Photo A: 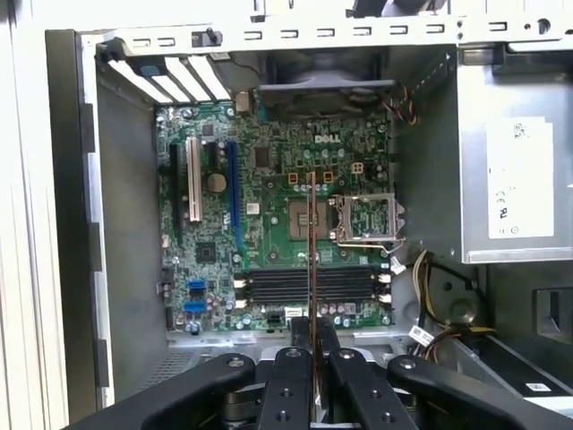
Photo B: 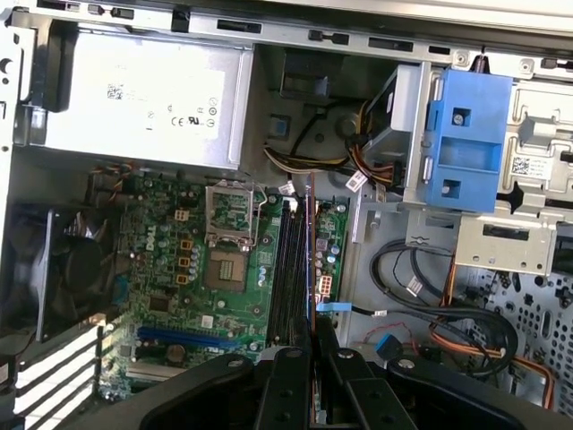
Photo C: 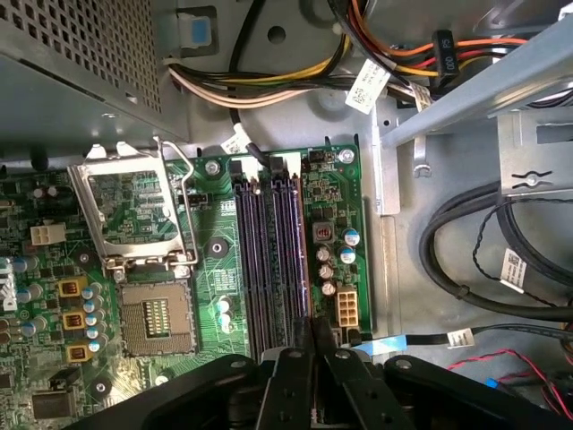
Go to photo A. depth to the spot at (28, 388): 402 millimetres
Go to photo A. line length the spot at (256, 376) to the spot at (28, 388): 436 millimetres
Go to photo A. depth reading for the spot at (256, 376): 109 millimetres
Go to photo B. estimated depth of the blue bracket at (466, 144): 214 millimetres
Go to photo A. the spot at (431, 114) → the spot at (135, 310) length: 303 millimetres
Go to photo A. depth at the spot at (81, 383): 227 millimetres
